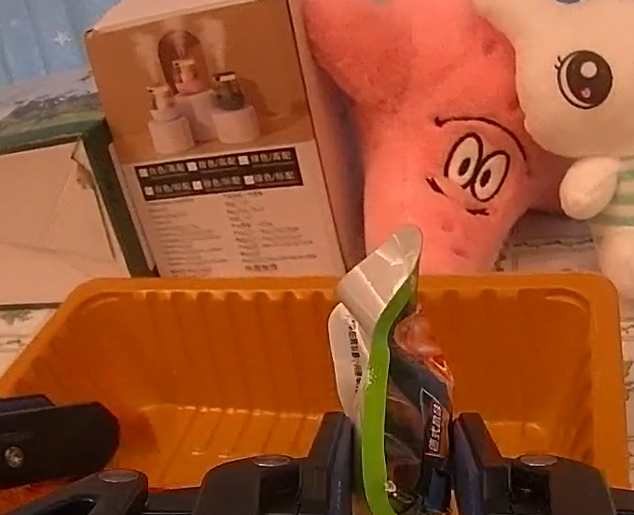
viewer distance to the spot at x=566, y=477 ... 0.087 m
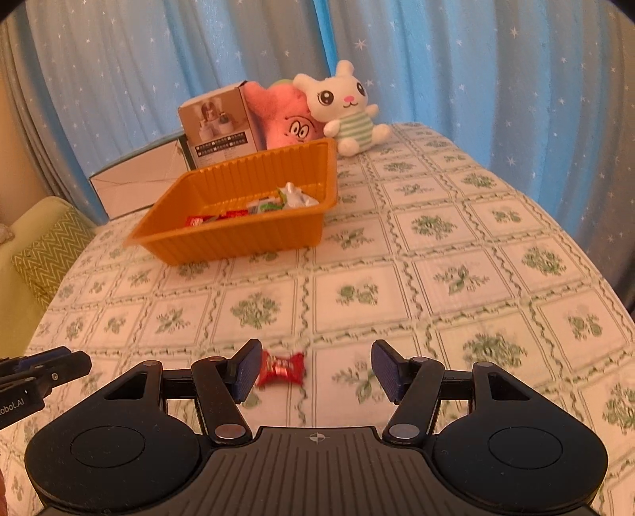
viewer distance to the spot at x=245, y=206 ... 0.453 m
